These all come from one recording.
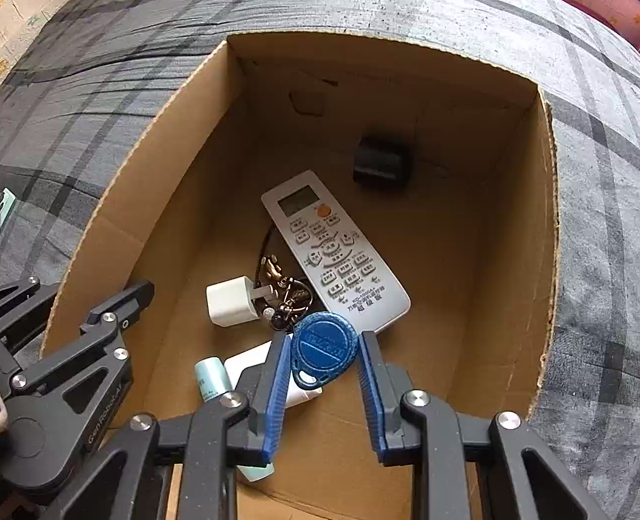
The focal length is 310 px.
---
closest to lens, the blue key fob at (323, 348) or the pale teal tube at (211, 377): the blue key fob
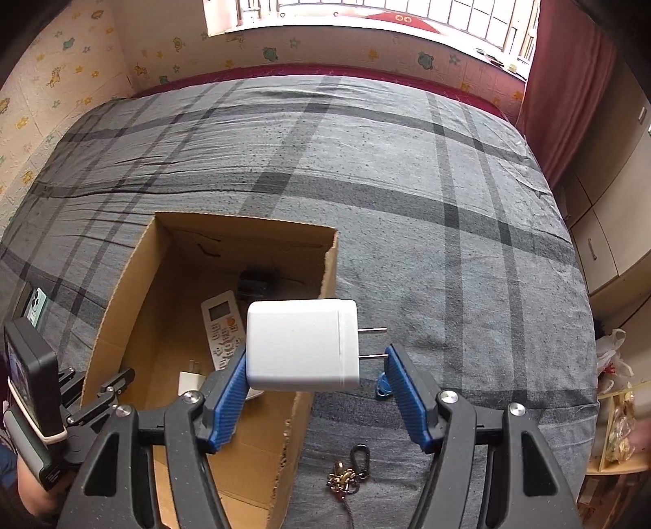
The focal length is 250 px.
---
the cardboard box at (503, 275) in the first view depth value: 15.2cm
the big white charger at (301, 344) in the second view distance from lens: 10.4cm
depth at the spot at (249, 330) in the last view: 10.8cm
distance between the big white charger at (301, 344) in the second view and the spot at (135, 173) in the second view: 64.1cm
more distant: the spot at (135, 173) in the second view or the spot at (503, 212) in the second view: the spot at (135, 173) in the second view
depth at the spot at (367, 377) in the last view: 26.7cm
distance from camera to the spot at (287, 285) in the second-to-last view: 20.8cm
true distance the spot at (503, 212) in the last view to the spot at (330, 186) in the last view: 34.1cm
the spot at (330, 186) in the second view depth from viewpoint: 39.5cm
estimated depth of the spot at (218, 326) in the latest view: 27.4cm
